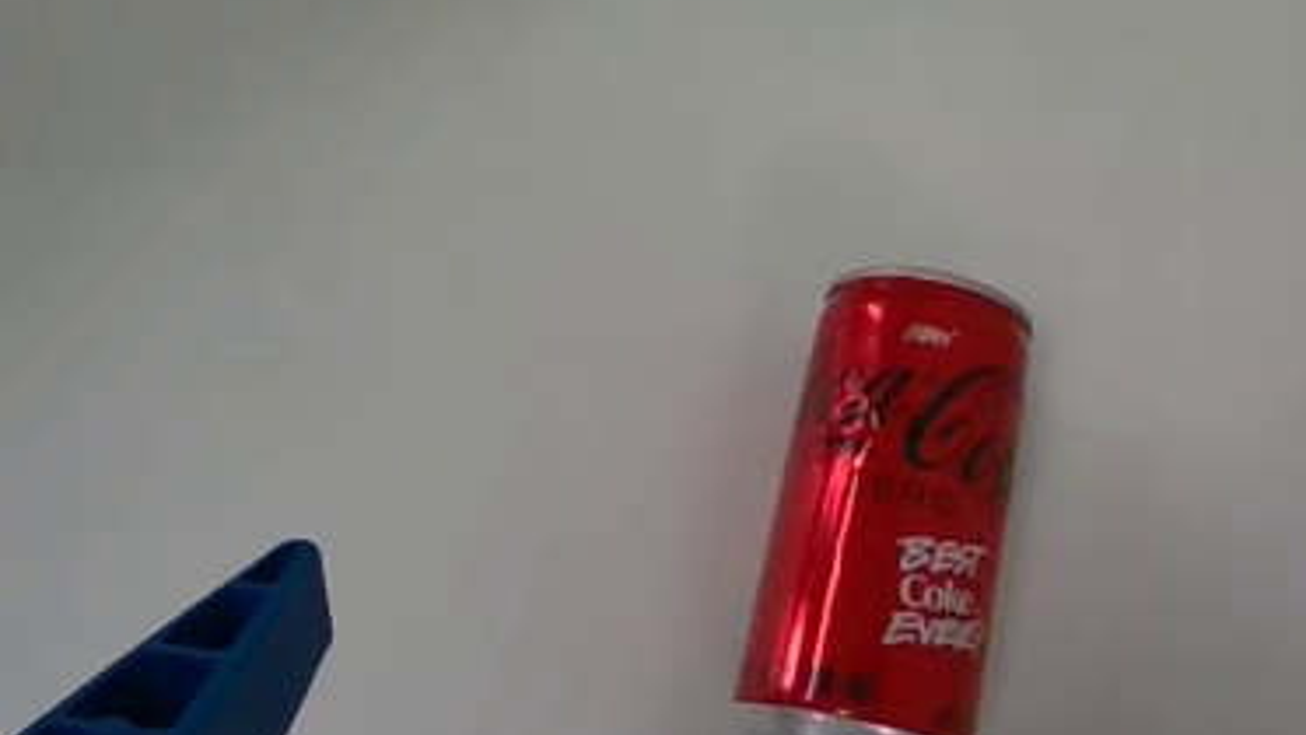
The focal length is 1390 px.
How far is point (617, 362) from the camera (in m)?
0.341
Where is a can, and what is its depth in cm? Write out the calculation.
Pixel: (894, 516)
Edges: (778, 496), (1004, 541)
Size in pixels = sqrt((1004 - 778)^2 + (541 - 496)^2) = 230 px
True size ≈ 5.1 cm
Depth = focal length * true size / size in pixels = 1390 * 5.1 / 230 = 30.8 cm
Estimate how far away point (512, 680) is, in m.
0.304
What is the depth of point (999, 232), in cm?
37.9
